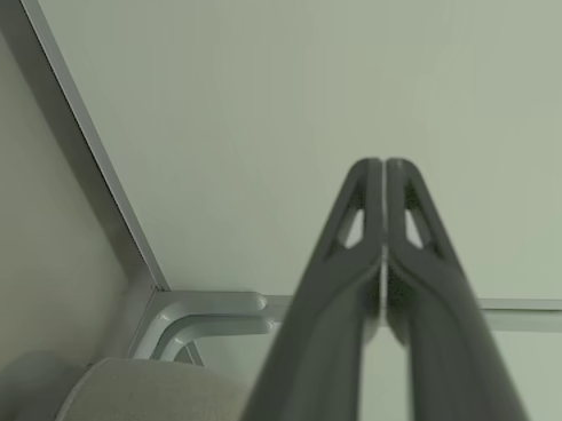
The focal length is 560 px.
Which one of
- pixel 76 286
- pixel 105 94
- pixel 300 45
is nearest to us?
pixel 300 45

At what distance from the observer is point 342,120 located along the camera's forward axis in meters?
0.643

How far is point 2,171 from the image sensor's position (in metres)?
0.702

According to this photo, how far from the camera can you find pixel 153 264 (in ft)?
2.943

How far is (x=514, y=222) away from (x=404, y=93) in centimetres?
24.0

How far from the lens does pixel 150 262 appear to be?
89.4cm

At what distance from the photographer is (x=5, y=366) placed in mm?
718

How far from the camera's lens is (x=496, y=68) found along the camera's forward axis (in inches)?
21.64

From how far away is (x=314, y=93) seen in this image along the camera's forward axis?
626 millimetres

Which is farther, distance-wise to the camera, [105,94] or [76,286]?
[76,286]

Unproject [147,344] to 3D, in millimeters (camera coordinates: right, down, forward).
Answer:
(-204, 208, 939)

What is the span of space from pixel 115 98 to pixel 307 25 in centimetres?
26.1

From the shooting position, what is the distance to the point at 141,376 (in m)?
0.716

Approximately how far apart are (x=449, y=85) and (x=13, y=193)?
530 mm

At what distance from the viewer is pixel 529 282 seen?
2.525ft

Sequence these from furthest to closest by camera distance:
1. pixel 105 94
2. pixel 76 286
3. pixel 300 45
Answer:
1. pixel 76 286
2. pixel 105 94
3. pixel 300 45

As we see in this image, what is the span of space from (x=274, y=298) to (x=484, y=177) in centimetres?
39.2

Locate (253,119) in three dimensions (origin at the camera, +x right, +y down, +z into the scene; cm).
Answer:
(-3.1, -10.9, 67.0)

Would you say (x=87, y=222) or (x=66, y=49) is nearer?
(x=66, y=49)

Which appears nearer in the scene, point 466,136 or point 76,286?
point 466,136

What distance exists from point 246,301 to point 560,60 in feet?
1.950

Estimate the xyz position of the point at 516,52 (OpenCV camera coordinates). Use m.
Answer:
(0.241, -0.162, 0.531)

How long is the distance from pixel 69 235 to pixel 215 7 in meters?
0.410
